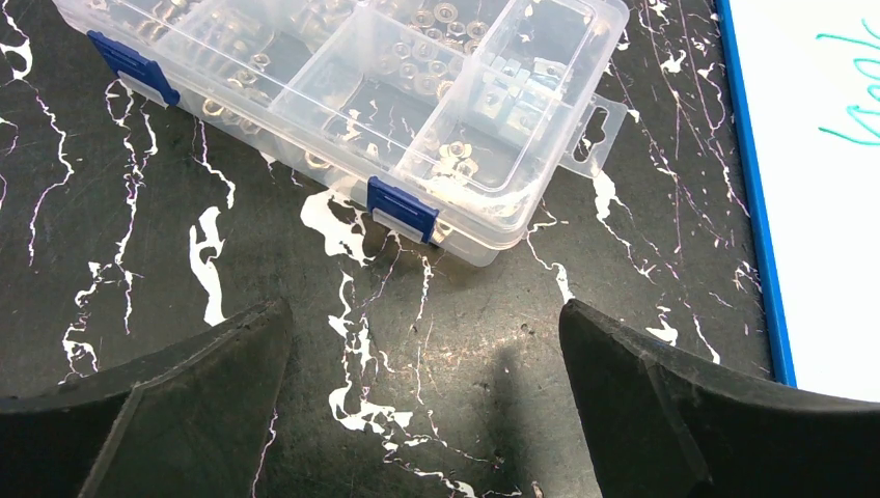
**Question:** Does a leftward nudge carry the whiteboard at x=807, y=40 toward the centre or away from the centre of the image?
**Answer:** Toward the centre.

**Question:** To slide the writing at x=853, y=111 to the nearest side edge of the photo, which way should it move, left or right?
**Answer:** Right.

